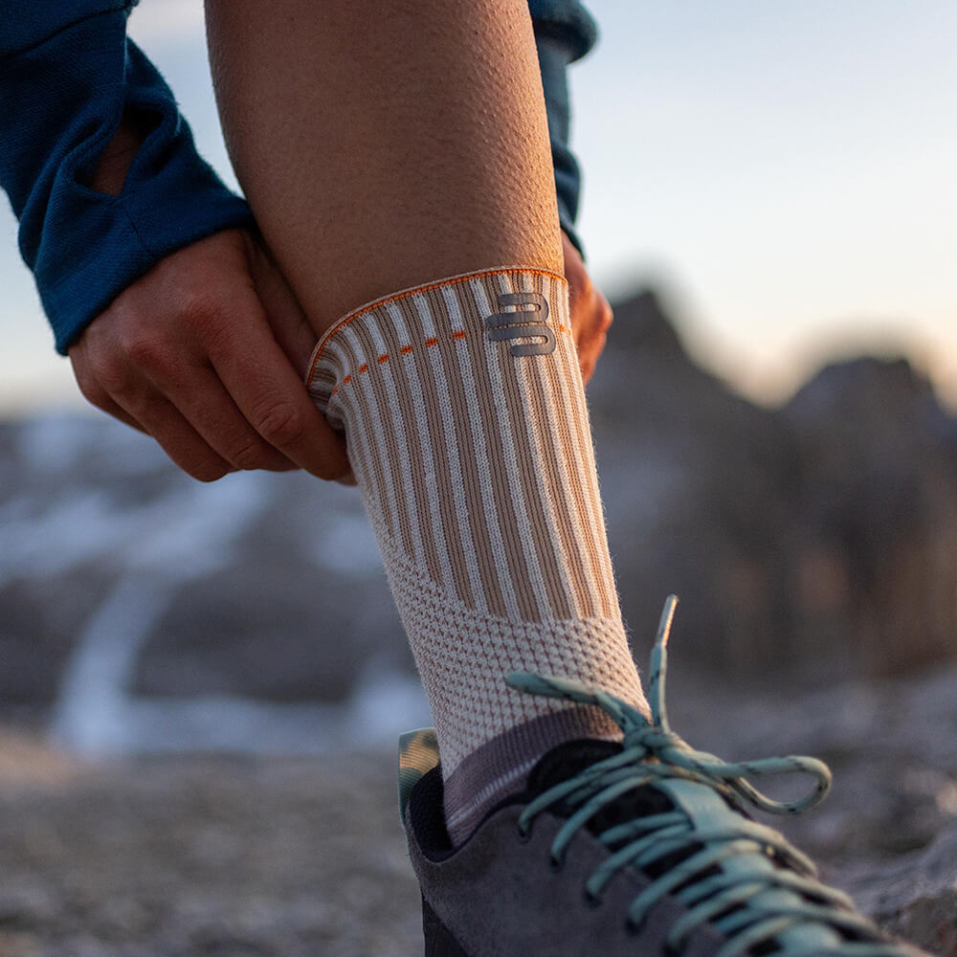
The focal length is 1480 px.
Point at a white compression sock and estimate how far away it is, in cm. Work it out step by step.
Pixel: (484, 514)
Edge pixels: (442, 280), (519, 786)
Size in the image = sqrt((519 - 442)^2 + (786 - 280)^2) = 512 px
Actual size ≈ 17.5 cm
Distance = focal length * actual size / size in the image = 1480 * 17.5 / 512 = 50.6 cm
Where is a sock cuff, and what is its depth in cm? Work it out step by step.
Pixel: (468, 312)
Edge pixels: (309, 360), (566, 285)
Size in the image = sqrt((566 - 309)^2 + (360 - 285)^2) = 268 px
Actual size ≈ 9.3 cm
Distance = focal length * actual size / size in the image = 1480 * 9.3 / 268 = 51.4 cm
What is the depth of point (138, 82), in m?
0.551
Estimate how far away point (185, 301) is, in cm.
52.1
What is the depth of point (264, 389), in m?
0.537
